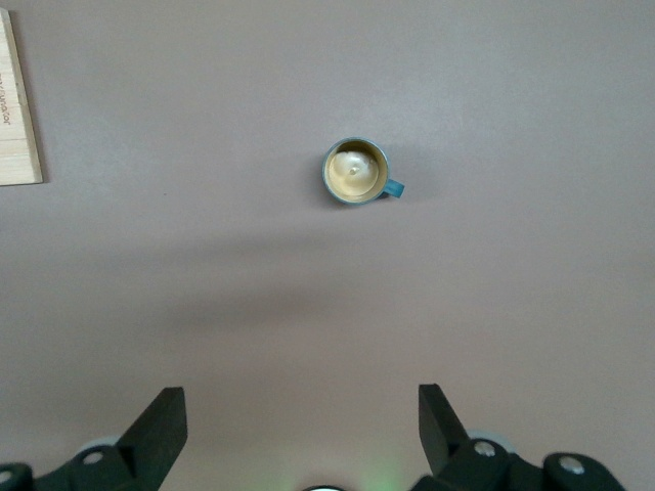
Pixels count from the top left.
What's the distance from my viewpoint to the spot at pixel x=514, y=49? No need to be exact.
0.54 metres

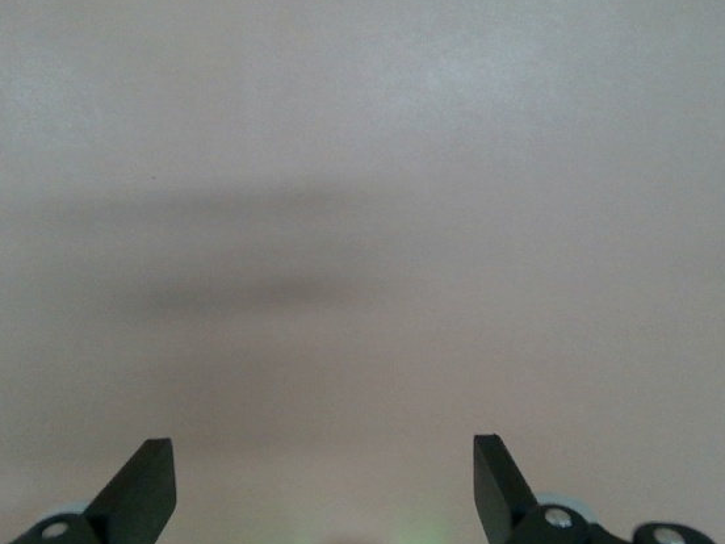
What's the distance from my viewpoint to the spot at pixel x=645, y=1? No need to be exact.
0.50 metres

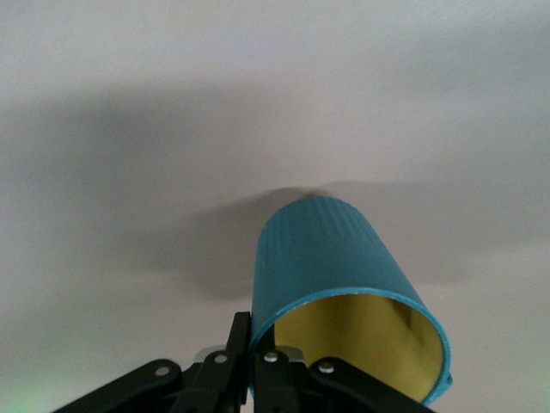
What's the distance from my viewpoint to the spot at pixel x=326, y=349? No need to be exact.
0.18 metres

